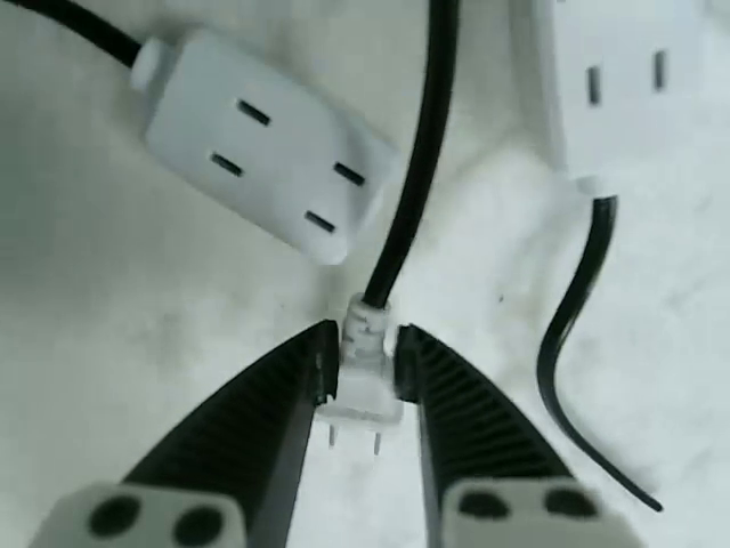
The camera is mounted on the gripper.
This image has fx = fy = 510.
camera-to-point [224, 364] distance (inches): 5.9
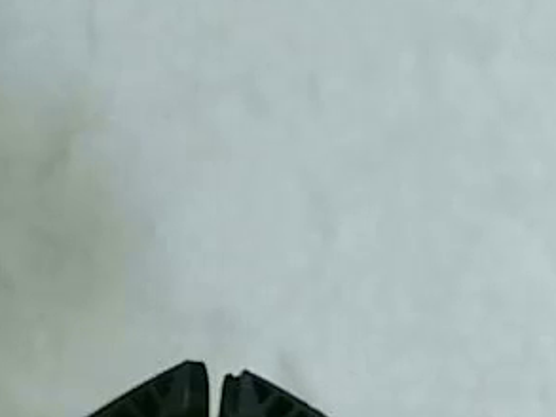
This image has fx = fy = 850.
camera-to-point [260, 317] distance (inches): 6.5
